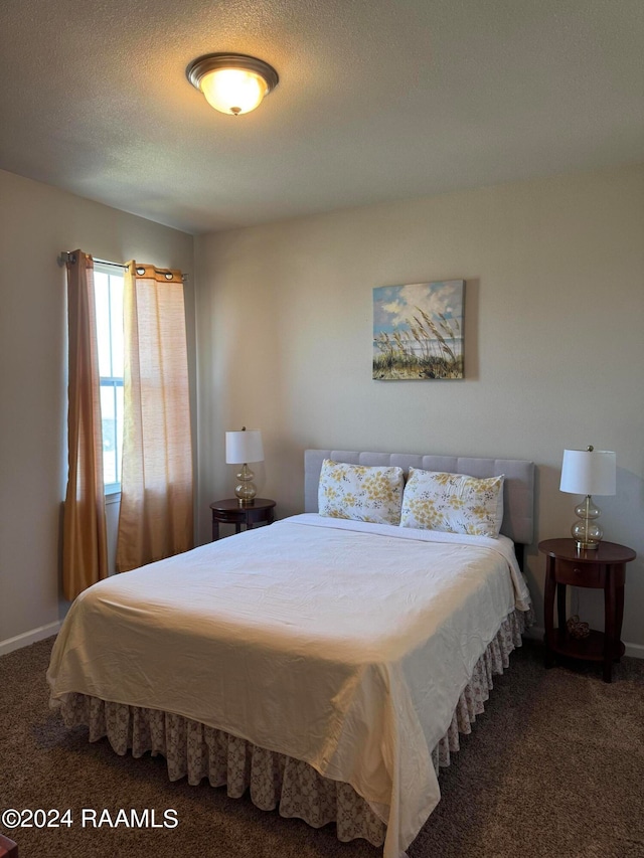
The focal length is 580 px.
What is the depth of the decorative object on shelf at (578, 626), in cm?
316.8
